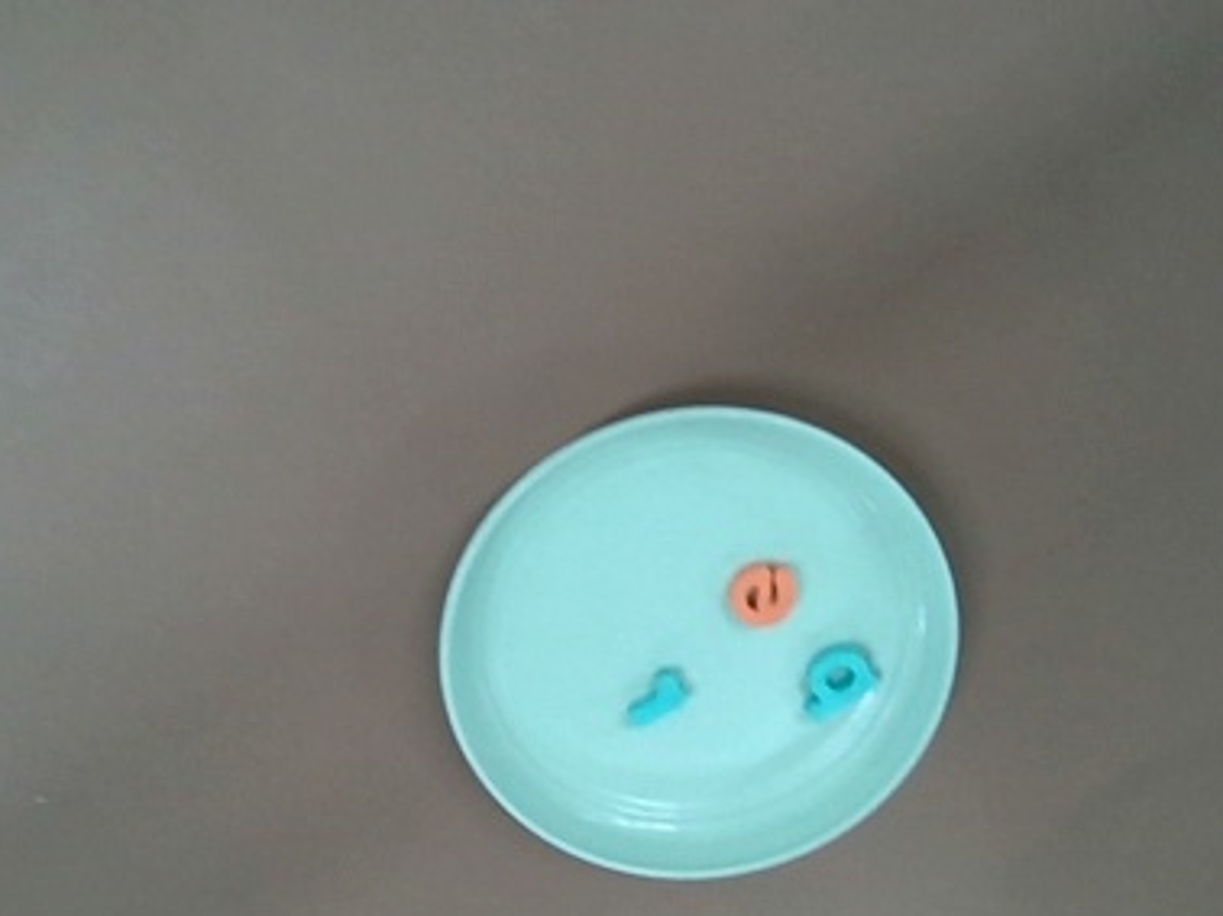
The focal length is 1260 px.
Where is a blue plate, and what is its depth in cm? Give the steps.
Position in the image: (664, 733)
Opposite edges: (441, 642), (956, 642)
Size in the image = 956 − 441 = 515 px
Real size ≈ 19.7 cm
Depth = focal length × real size ÷ size in the image = 1260 × 19.7 ÷ 515 = 48.2 cm
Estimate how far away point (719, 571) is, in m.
0.486
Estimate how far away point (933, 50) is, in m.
0.417
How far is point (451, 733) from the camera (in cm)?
51.9
